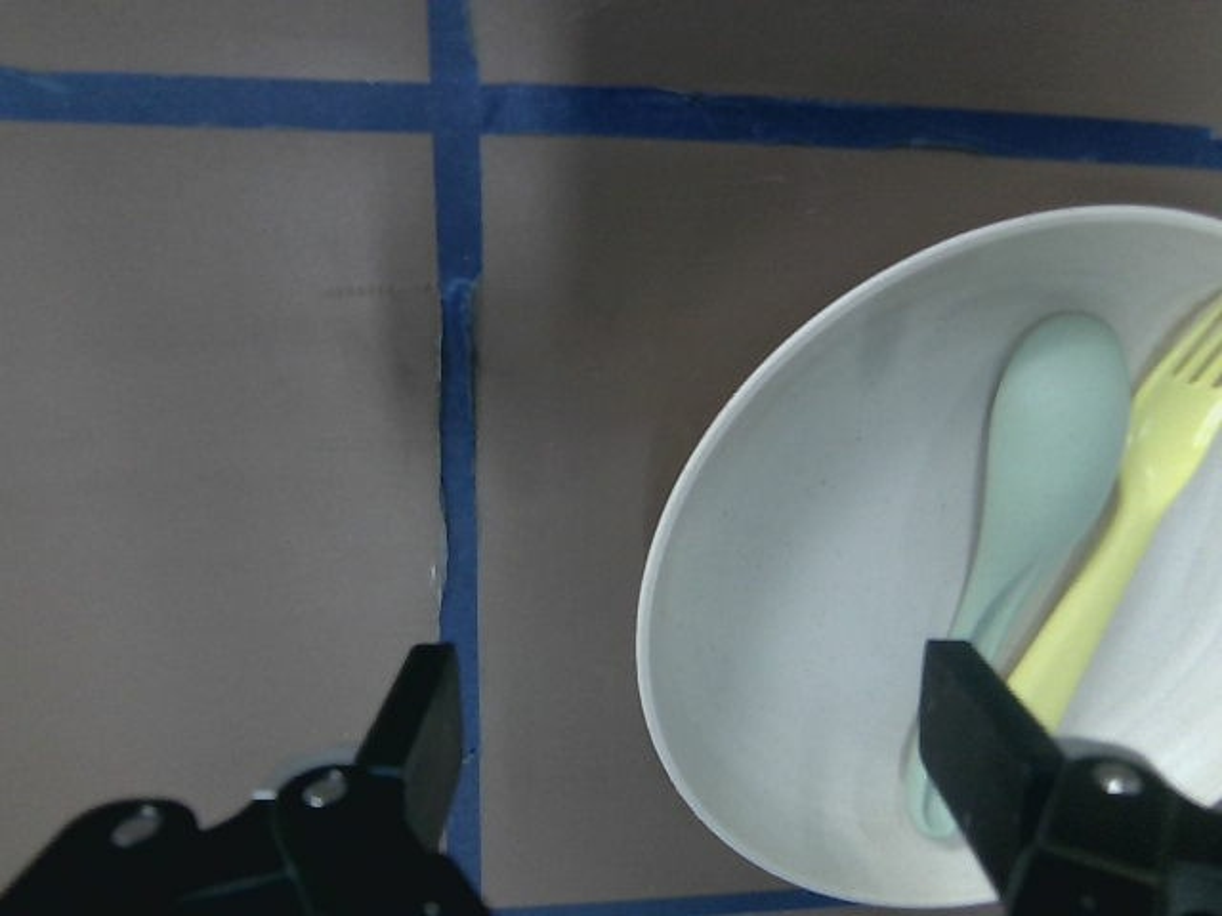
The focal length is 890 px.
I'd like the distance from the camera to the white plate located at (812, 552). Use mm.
241 millimetres.

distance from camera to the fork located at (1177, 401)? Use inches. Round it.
Close to 9 inches.

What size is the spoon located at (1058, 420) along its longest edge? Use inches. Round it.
It comes to about 4 inches.

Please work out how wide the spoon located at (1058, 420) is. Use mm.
Around 32 millimetres, I'd say.

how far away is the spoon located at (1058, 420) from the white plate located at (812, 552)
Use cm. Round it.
Straight line: 7 centimetres.

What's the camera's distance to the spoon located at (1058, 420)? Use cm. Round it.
About 22 centimetres from the camera.

